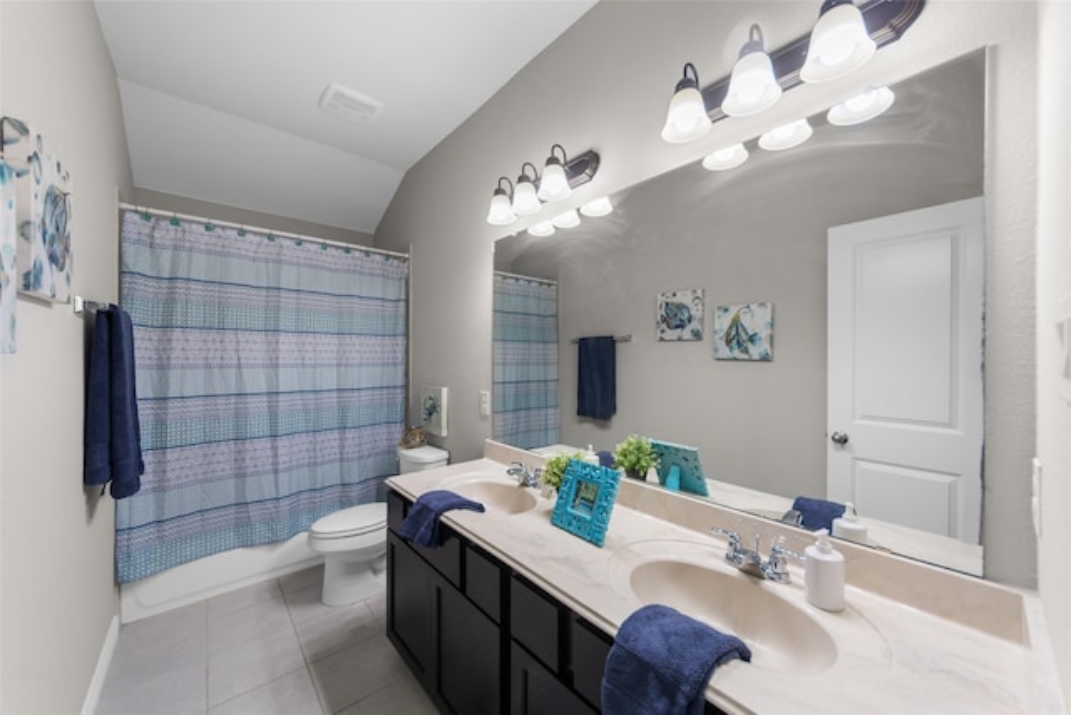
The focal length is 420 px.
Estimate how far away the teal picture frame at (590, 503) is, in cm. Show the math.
Edges: (595, 464), (576, 537)
Real size: about 22.6 cm
Size in the image = sqrt((595 - 576)^2 + (537 - 464)^2) = 75 px
Distance from the camera = focal length * real size / size in the image = 420 * 22.6 / 75 = 126.6 cm
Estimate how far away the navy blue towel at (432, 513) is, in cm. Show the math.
Edges: (398, 532), (484, 508)
Real size: about 30.1 cm
Size in the image = sqrt((484 - 398)^2 + (532 - 508)^2) = 89 px
Distance from the camera = focal length * real size / size in the image = 420 * 30.1 / 89 = 142.0 cm
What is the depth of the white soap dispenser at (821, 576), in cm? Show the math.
Edges: (822, 529), (824, 611)
Real size: about 16.8 cm
Size in the image = sqrt((824 - 822)^2 + (611 - 529)^2) = 82 px
Distance from the camera = focal length * real size / size in the image = 420 * 16.8 / 82 = 86.0 cm
